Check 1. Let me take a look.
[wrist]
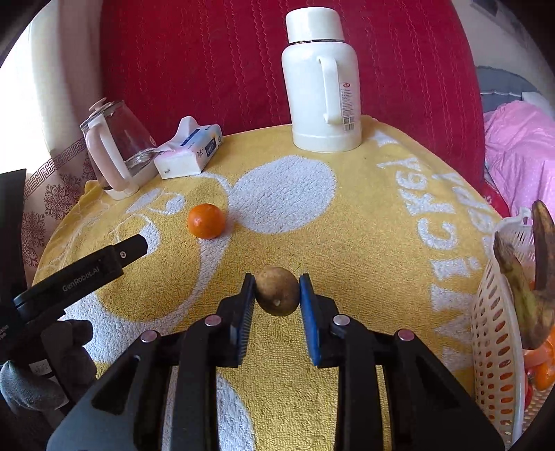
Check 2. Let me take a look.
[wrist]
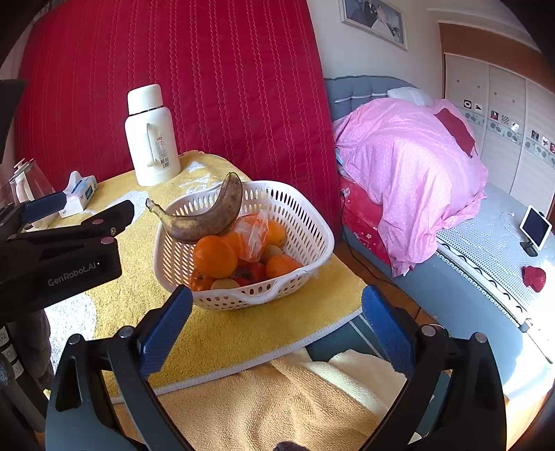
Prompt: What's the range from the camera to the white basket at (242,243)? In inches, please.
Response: 8

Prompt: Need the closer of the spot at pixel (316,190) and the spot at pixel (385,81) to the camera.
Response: spot at pixel (316,190)

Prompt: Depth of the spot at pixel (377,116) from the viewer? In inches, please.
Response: 45

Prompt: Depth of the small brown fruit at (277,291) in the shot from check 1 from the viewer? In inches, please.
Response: 4

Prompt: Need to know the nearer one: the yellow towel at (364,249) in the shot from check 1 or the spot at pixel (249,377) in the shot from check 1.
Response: spot at pixel (249,377) in the shot from check 1

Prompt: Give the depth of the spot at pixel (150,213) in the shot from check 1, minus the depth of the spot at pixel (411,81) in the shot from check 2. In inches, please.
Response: -55

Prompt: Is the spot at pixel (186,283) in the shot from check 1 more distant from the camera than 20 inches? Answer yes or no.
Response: no

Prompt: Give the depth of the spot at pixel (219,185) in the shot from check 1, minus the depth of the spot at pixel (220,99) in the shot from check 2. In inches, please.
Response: -20

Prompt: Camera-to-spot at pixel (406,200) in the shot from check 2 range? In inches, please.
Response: 33

